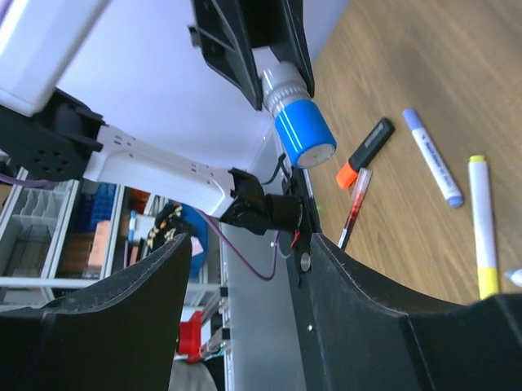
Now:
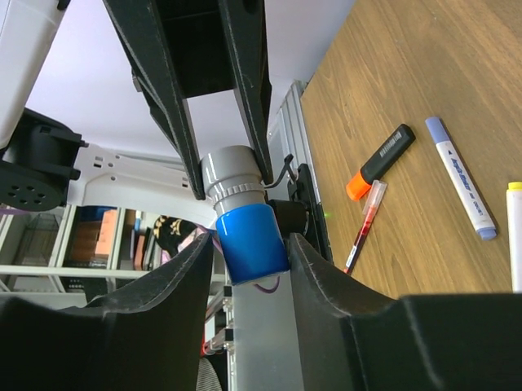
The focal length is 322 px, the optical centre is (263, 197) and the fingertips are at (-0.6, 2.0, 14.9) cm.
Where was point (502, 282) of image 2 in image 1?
[468, 242]
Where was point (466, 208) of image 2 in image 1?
[438, 182]
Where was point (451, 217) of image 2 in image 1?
[426, 192]
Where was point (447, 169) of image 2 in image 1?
[421, 151]
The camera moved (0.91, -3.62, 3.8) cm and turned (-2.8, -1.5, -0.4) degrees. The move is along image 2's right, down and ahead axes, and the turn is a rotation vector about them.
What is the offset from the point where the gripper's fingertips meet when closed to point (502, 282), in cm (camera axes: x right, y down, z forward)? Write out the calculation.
Same point in image 1: (468, 242)
Lens distortion: small
Corrected for the turn = (468, 242) rotated by (2.8, 1.5, 0.4) degrees = (479, 228)
Parallax in y = 228 - 282 = -54 px
Pixels from centre = 228 - 197 = 31 px
Depth = (focal length · move down - pixels from centre · move ahead) / parallax = (322 · (-3.62) - 31 · 3.8) / (-54) = (-1165.64 - 117.8) / (-54) = -1283.44 / (-54) = 23.8 cm
Right of the camera ≈ 17.9 cm
Down from the camera ≈ 6.4 cm
Offset = (right, down, depth) - fingertips = (17.9, 6.4, 23.8) - (-0.6, 2.0, 14.9) = (18.5, 4.4, 8.9) cm
Is that point where the fingertips would close? no
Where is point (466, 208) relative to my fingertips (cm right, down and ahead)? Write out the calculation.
Same point in image 1: (438, 182)
Lens distortion: small
Corrected for the turn = (438, 182) rotated by (2.8, 1.5, 0.4) degrees = (450, 167)
Parallax in y = 167 - 208 = -41 px
Pixels from centre = 167 - 197 = -30 px
Depth = (focal length · move down - pixels from centre · move ahead) / parallax = (322 · (-3.62) - (-30) · 3.8) / (-41) = (-1165.64 - (-114)) / (-41) = -1051.64 / (-41) = 25.6 cm
Right of the camera ≈ 16.4 cm
Down from the camera ≈ 0.9 cm
Offset = (right, down, depth) - fingertips = (16.4, 0.9, 25.6) - (-0.6, 2.0, 14.9) = (17.0, -1.1, 10.7) cm
Is that point where the fingertips would close? no
